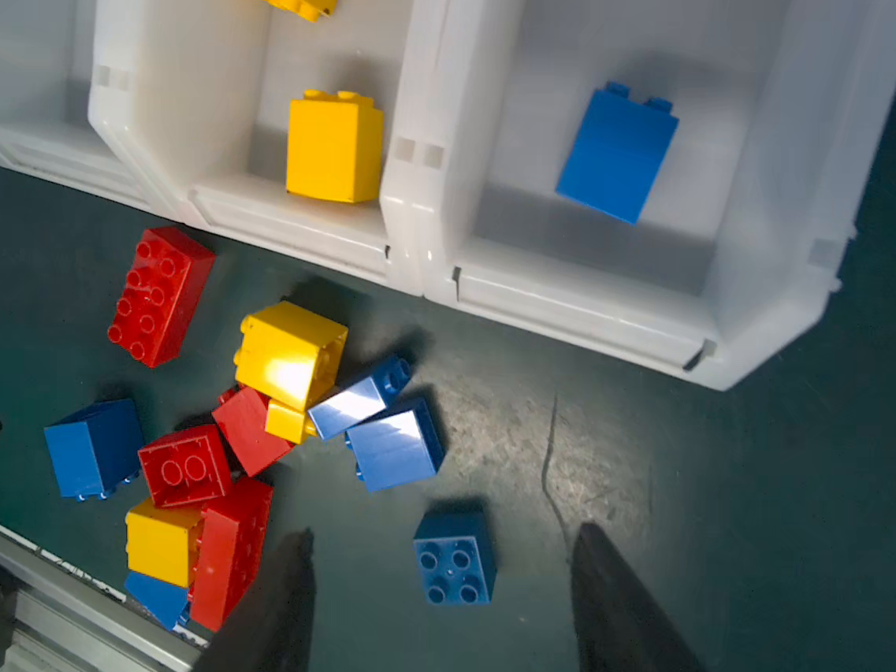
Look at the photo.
Which side of the blue lego @ column 625, row 136, left or right, should a spoon go if it must sit between the blue lego @ column 625, row 136 and the small blue plastic brick @ column 94, row 441 in the picture? Left
If a sideways scanning beam hits the small blue plastic brick @ column 94, row 441 after the blue lego @ column 625, row 136, is it travelling toward the right or left? Left
Using screen coordinates where y increases downward, is the dy needed to move a cursor from the blue lego @ column 625, row 136 to the small blue plastic brick @ column 94, row 441 positive or negative? Positive
Using a camera frame where z increases straight out from the lens, is the z value of the blue lego @ column 625, row 136 larger than that of the small blue plastic brick @ column 94, row 441? No
If the camera's far clipping plane were pulled steadily inward, which of the blue lego @ column 625, row 136 or the small blue plastic brick @ column 94, row 441 would get clipped first? The small blue plastic brick
